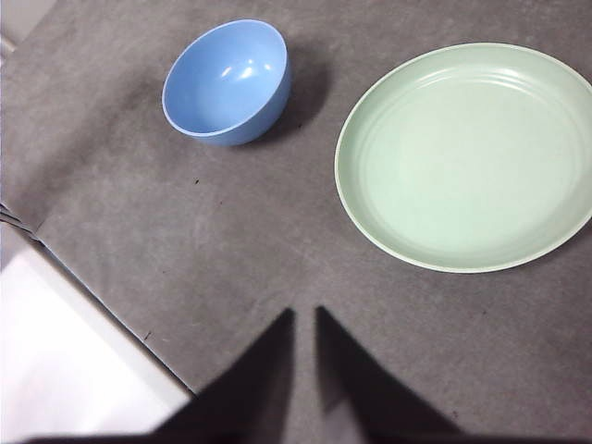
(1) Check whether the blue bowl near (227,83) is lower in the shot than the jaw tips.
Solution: no
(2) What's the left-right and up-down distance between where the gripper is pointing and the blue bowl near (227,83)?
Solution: 0.084 meters left, 0.047 meters up
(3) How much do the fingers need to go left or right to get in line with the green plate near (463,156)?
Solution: 0.130 meters right
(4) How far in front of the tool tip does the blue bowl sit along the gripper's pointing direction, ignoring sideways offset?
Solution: roughly 0.376 meters
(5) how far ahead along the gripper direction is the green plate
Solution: roughly 0.232 meters
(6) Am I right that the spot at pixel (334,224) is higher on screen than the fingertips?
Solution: yes
